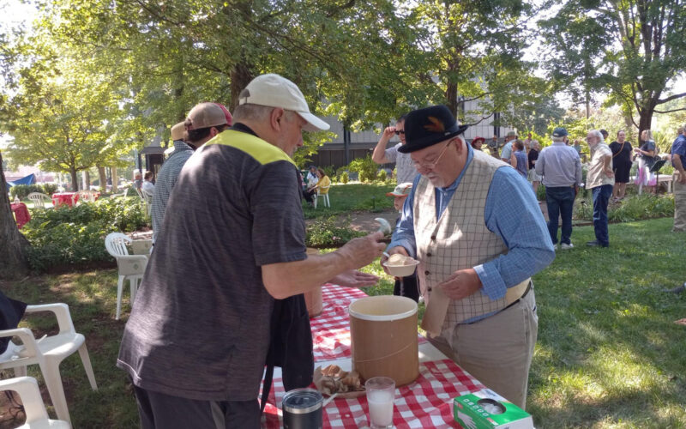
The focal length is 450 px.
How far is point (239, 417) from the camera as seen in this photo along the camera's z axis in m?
1.36

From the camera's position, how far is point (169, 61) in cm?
1095

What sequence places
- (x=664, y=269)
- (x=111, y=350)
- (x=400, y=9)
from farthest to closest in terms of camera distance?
1. (x=400, y=9)
2. (x=664, y=269)
3. (x=111, y=350)

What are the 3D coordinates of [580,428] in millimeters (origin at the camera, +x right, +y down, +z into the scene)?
(1572, 1413, 3004)

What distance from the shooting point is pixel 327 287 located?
11.5 feet

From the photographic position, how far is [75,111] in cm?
2334

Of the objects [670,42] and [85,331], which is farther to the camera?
[670,42]

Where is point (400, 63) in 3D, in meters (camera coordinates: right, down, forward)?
(1.39, -3.66, 11.07)

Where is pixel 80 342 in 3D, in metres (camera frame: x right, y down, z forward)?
(-1.96, 0.95, 3.38)

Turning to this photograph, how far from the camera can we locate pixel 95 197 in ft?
63.9

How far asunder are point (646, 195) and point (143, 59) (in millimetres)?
13639

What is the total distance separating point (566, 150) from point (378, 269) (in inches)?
144

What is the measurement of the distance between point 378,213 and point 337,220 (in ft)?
5.69

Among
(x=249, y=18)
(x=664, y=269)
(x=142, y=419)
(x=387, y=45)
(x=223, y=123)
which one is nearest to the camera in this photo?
(x=142, y=419)

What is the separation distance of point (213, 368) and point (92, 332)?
14.9 ft

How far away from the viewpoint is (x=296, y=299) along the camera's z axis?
1.49m

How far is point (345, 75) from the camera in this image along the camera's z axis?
28.3ft

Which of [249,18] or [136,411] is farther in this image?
[249,18]

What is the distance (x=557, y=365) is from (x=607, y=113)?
208ft

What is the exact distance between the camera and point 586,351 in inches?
161

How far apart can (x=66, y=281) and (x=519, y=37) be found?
48.9ft

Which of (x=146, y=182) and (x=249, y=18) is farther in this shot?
(x=146, y=182)

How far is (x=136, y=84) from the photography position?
13.2m
